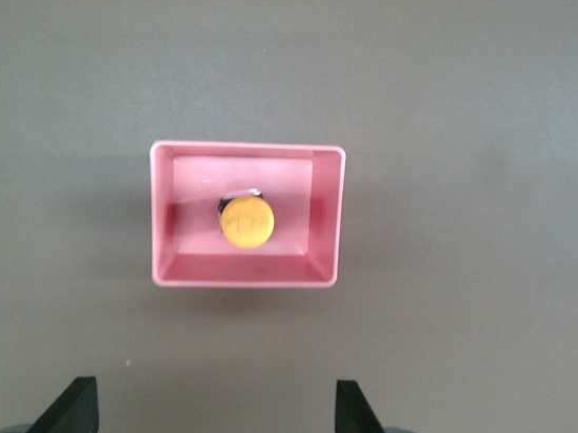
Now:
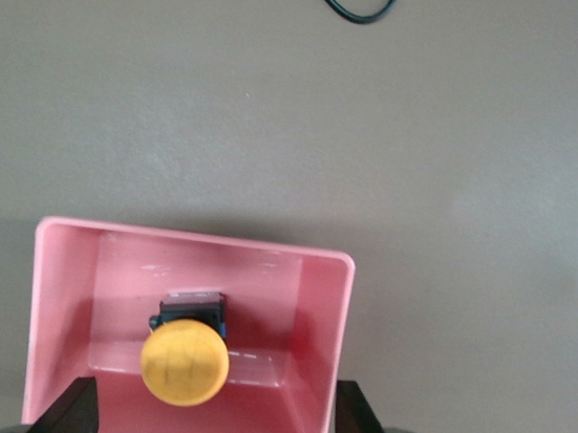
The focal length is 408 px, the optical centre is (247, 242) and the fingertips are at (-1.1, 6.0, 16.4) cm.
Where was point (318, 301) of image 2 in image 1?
[324, 183]
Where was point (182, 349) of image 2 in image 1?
[245, 212]
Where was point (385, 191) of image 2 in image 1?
[365, 109]
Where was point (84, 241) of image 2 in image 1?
[168, 162]
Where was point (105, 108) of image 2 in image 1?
[167, 71]
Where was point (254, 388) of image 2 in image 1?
[287, 256]
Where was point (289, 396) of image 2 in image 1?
[311, 257]
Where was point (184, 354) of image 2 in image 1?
[247, 215]
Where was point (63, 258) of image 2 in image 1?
[162, 170]
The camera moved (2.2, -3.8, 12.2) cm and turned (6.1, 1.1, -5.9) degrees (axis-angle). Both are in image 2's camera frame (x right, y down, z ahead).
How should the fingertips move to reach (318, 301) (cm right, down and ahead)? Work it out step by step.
Same point in image 1: (324, 183)
Lens distortion: small
With the camera's turn undone = (324, 183) rotated by (-6.1, -1.1, 5.9) degrees = (319, 235)
Disparity in y = 235 - 301 = -66 px
Pixels from centre = 235 - 242 = -7 px
Depth = (focal length · move down - pixels from centre · move ahead) / disparity = (408 · (-3.8) - (-7) · 12.2) / (-66) = (-1550.4 - (-85.4)) / (-66) = -1465 / (-66) = 22.2 cm
Right of the camera = (x - centre x) · depth / focal length = (318 - 247) · 22.2 / 408 = 3.9 cm
Down from the camera = (y - centre y) · depth / focal length = (301 - 242) · 22.2 / 408 = 3.2 cm
From the fingertips = (right, down, depth) - fingertips = (3.9, 3.2, 22.2) - (-1.1, 6.0, 16.4) = (5.0, -2.8, 5.8) cm
Would the fingertips close on that exact spot? no
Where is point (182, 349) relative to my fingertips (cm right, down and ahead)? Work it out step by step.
Same point in image 1: (245, 212)
Lens distortion: small
With the camera's turn undone = (245, 212) rotated by (-6.1, -1.1, 5.9) degrees = (238, 255)
Disparity in y = 255 - 349 = -94 px
Pixels from centre = 255 - 242 = 13 px
Depth = (focal length · move down - pixels from centre · move ahead) / disparity = (408 · (-3.8) - 13 · 12.2) / (-94) = (-1550.4 - 158.6) / (-94) = -1709 / (-94) = 18.2 cm
Right of the camera = (x - centre x) · depth / focal length = (182 - 247) · 18.2 / 408 = -2.9 cm
Down from the camera = (y - centre y) · depth / focal length = (349 - 242) · 18.2 / 408 = 4.8 cm
From the fingertips = (right, down, depth) - fingertips = (-2.9, 4.8, 18.2) - (-1.1, 6.0, 16.4) = (-1.8, -1.2, 1.8) cm
Would the fingertips close on that exact spot? no
